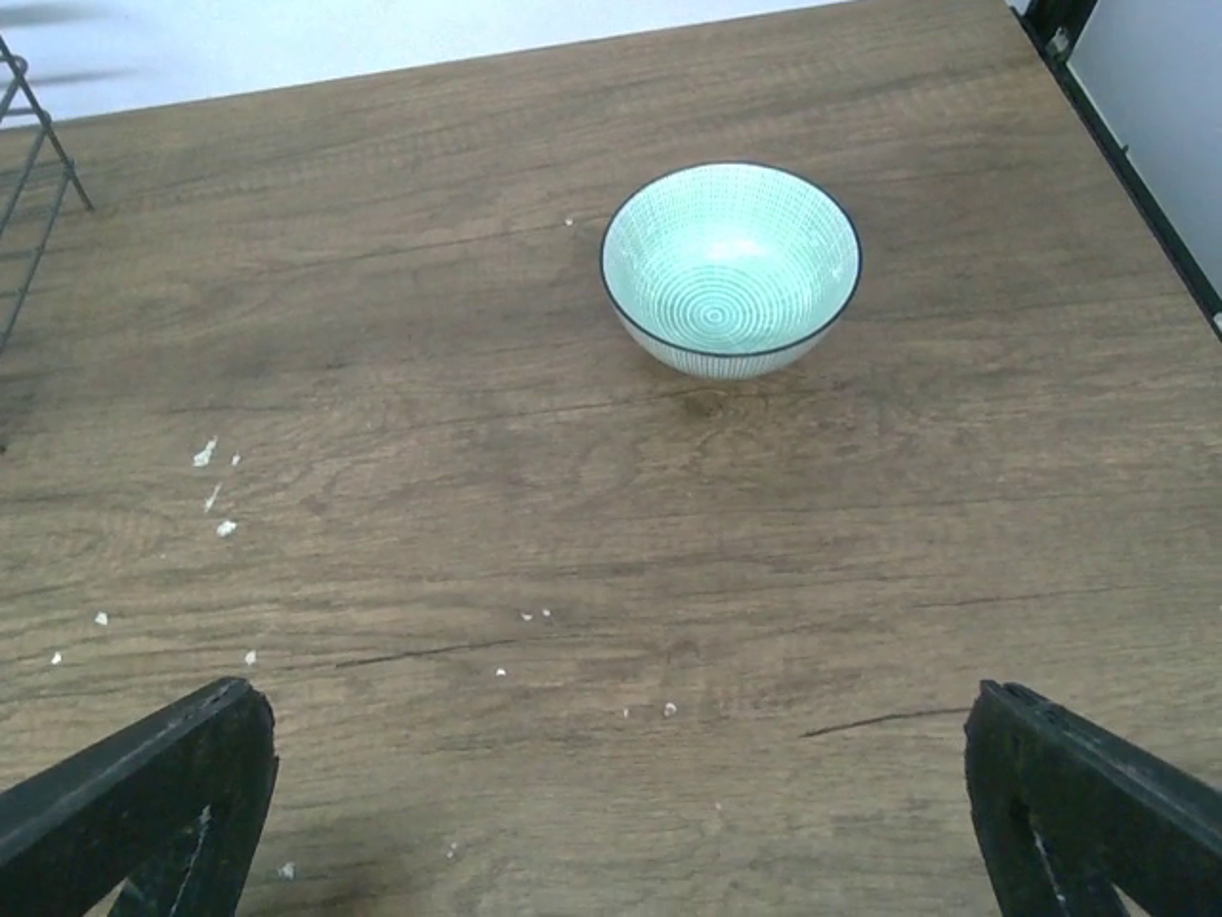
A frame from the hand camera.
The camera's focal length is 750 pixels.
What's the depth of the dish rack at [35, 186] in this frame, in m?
Around 0.475 m.
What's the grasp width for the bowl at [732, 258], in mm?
I'd say 111 mm.
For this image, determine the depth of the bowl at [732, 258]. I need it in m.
It's 0.372 m away.
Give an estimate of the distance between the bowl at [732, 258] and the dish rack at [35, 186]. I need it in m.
approx 0.449 m
